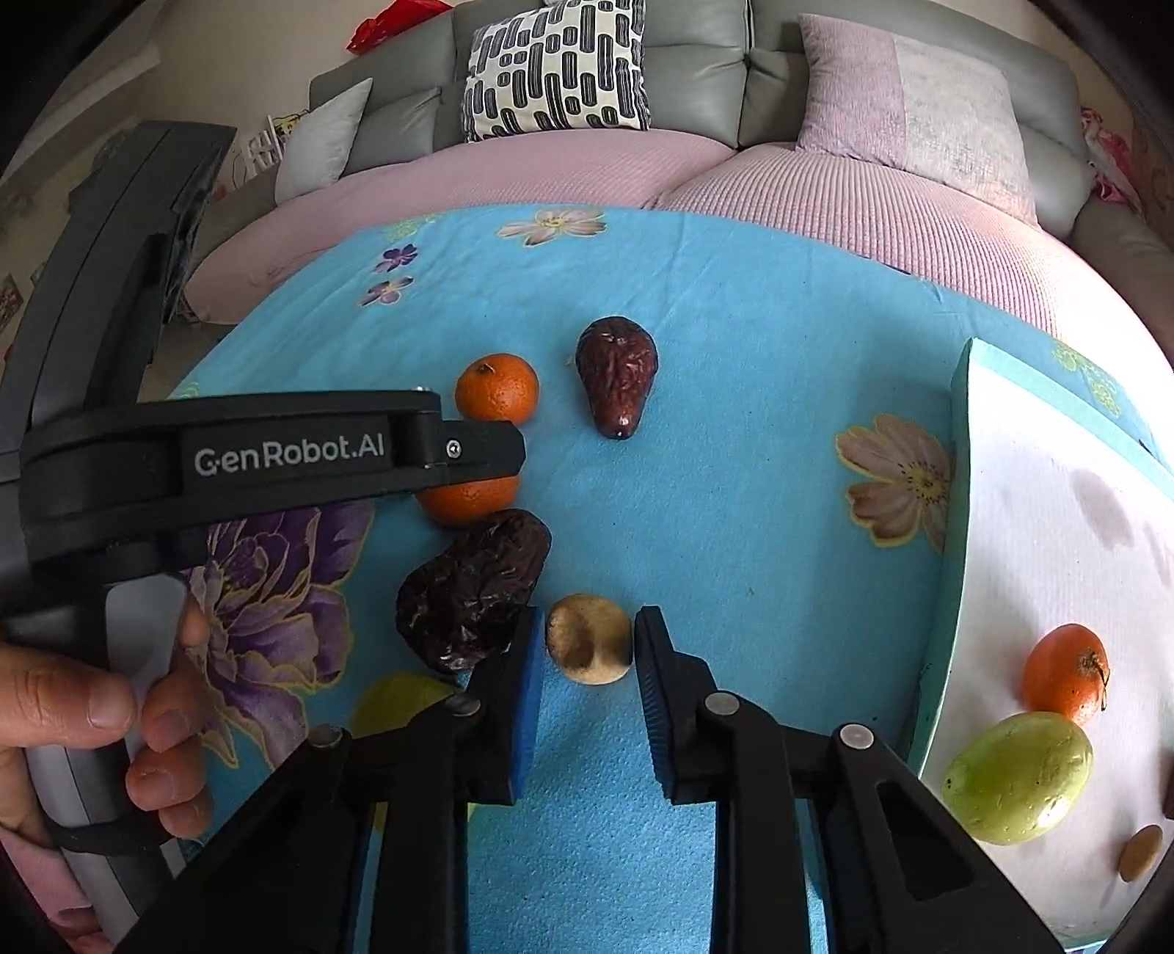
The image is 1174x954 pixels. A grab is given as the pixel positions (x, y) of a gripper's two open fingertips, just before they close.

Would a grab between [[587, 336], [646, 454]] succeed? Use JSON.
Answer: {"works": true}

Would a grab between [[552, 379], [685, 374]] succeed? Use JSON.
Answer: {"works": true}

